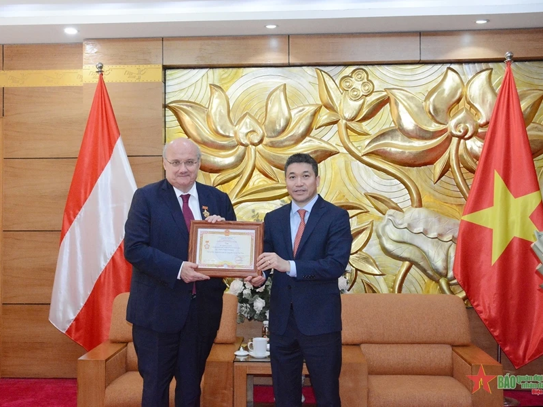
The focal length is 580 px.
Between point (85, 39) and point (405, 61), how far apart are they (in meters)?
2.64

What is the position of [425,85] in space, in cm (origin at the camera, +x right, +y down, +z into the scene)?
(126, -96, 469)

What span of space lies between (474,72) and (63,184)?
3.53 m

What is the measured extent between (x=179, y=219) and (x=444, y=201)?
2658 millimetres

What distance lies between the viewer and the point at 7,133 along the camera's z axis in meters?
4.95

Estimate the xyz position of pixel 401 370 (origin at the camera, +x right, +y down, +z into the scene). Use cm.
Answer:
(85, 109, 378)

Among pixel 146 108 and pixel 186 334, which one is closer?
pixel 186 334

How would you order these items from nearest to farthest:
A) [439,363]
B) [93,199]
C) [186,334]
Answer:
1. [186,334]
2. [439,363]
3. [93,199]

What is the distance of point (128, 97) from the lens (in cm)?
472

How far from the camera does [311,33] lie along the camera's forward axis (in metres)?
4.69

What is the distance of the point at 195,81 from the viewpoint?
4.79 m

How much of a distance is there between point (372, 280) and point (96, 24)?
2953 mm

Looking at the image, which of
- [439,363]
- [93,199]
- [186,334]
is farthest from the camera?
[93,199]

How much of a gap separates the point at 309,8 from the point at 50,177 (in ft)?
8.40

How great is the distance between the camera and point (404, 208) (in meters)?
4.64

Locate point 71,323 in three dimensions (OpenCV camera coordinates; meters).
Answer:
(-1.54, 0.93, 4.43)

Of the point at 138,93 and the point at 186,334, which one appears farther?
the point at 138,93

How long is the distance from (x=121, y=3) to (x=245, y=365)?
9.56 ft

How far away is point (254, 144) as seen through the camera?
470 cm

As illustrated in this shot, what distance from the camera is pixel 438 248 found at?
4591mm

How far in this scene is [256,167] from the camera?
15.5ft

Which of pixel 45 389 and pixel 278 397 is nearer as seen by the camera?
pixel 278 397

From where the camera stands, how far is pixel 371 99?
4.69 meters
